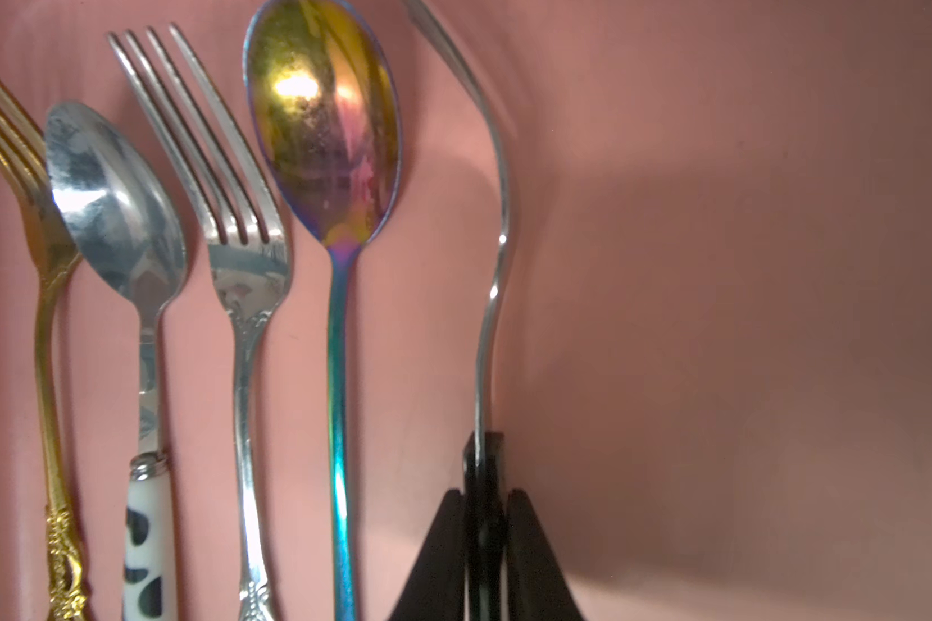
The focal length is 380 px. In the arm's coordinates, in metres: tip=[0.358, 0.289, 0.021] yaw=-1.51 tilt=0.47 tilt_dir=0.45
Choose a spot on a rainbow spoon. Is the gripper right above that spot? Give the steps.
Rainbow spoon: at (322, 113)
Where the gripper would land: (484, 510)
Gap right in the image ≈ -0.036 m
Gap up in the image ≈ 0.089 m
Image right, in the arm's axes = (cos(yaw), sin(yaw)) = (cos(-1.51), sin(-1.51)) = (0.061, -0.998)
Image up, in the arm's axes = (-sin(yaw), cos(yaw)) = (0.998, 0.061)
Move = gap right * image right + gap up * image up = -0.036 * (0.061, -0.998) + 0.089 * (0.998, 0.061) = (0.087, 0.041) m
New position = tip + move = (0.358, 0.289) + (0.087, 0.041) = (0.445, 0.330) m
Length of the move = sqrt(0.087^2 + 0.041^2) = 0.096 m
Lined up (within 0.02 m)? 0.096 >= 0.02, so no
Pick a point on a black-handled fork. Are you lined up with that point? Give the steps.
Black-handled fork: at (504, 206)
Where the gripper would land: (484, 510)
Gap right in the image ≈ 0.003 m
Gap up in the image ≈ 0.072 m
Image right, in the arm's axes = (cos(yaw), sin(yaw)) = (cos(-1.51), sin(-1.51)) = (0.061, -0.998)
Image up, in the arm's axes = (-sin(yaw), cos(yaw)) = (0.998, 0.061)
Move = gap right * image right + gap up * image up = 0.003 * (0.061, -0.998) + 0.072 * (0.998, 0.061) = (0.072, 0.001) m
New position = tip + move = (0.358, 0.289) + (0.072, 0.001) = (0.430, 0.290) m
Length of the move = sqrt(0.072^2 + 0.001^2) = 0.072 m
Lined up (within 0.02 m)? 0.072 >= 0.02, so no
